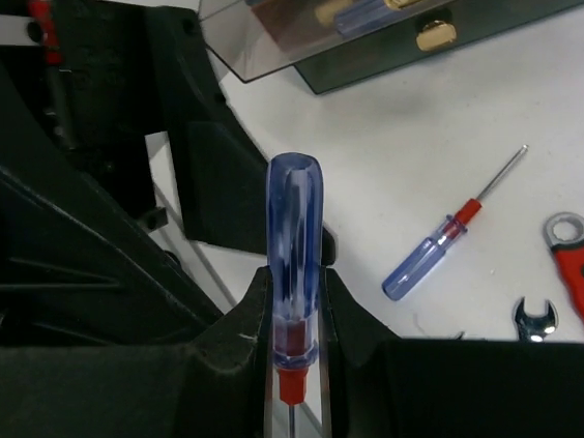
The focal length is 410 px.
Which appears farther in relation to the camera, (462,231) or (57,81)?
(462,231)

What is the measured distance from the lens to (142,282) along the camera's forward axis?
102 millimetres

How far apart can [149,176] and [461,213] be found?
285mm

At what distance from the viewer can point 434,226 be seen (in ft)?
1.287

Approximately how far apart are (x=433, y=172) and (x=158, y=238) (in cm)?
39.7

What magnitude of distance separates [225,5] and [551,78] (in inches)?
12.63

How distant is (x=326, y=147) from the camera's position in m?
0.495

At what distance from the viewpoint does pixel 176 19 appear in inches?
6.25

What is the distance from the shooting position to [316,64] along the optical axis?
484 mm

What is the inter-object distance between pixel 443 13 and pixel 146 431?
47.4cm

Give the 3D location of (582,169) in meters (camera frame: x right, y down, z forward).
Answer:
(0.253, -0.043, 0.344)

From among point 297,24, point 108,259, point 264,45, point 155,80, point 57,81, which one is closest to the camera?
point 108,259

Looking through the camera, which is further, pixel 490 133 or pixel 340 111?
pixel 340 111

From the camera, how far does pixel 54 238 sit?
0.109m

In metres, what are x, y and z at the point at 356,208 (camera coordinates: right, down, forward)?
(0.071, -0.011, 0.443)

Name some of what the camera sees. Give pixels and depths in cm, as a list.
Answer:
- held screwdriver (294, 232): 13.4 cm
- blue handle (380, 5): 30.2 cm

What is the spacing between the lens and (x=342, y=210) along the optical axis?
1.481ft

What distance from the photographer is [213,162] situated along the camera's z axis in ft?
0.548
